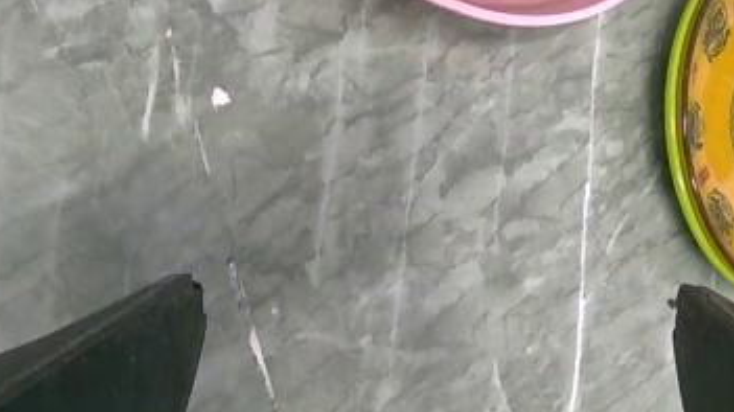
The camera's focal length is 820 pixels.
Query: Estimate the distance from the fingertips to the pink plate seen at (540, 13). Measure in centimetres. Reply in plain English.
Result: Distance is 13.2 cm.
